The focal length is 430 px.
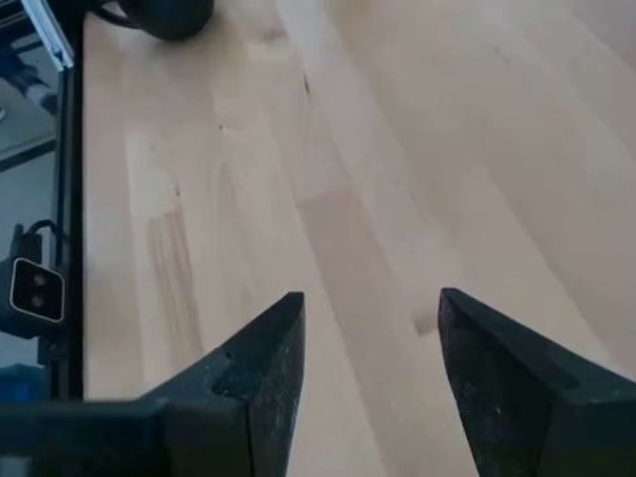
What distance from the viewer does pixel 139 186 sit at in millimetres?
394

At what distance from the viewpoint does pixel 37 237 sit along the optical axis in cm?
35.8

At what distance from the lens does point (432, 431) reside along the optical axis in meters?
0.245

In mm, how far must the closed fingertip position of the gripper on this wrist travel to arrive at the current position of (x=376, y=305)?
183

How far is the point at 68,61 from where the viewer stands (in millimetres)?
506

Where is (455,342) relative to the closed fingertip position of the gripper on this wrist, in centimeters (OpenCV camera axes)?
(1.6, 0.4, -1.5)

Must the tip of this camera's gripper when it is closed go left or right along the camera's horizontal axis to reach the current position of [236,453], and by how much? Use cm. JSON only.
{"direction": "left", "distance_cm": 2.4}

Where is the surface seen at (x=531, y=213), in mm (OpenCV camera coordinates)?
(147, -17, 291)

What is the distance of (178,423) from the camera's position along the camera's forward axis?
36mm

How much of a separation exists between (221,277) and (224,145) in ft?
0.431

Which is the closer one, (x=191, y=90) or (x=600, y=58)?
(x=600, y=58)

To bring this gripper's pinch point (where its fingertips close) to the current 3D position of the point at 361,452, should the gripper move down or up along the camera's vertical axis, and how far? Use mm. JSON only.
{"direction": "down", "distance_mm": 106}

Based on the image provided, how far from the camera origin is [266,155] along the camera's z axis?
0.374m

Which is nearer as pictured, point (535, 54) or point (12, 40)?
point (535, 54)

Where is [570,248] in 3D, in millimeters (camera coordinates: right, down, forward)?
(164, 6, 274)

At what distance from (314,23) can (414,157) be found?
0.207 meters

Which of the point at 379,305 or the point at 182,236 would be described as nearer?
the point at 379,305

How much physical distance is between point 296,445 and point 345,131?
243 millimetres

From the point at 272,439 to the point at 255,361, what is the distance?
0.014 meters

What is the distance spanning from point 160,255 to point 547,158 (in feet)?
1.006

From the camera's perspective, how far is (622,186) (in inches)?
11.23

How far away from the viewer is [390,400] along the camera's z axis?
25.8cm

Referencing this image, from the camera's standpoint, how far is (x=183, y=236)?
0.355 meters

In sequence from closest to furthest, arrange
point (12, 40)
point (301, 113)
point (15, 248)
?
point (15, 248)
point (301, 113)
point (12, 40)

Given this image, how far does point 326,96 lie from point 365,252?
0.537 feet

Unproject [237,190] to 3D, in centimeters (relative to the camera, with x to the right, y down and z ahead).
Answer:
(-6.7, -4.1, 36.4)

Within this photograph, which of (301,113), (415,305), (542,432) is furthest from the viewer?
(301,113)
